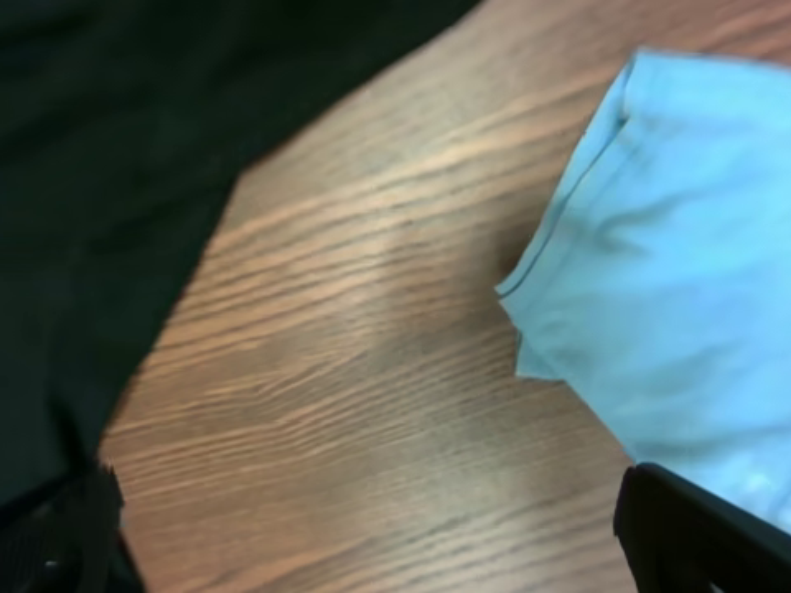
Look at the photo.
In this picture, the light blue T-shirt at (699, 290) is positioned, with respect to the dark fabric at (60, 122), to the right.
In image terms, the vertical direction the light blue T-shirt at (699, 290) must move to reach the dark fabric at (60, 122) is up.
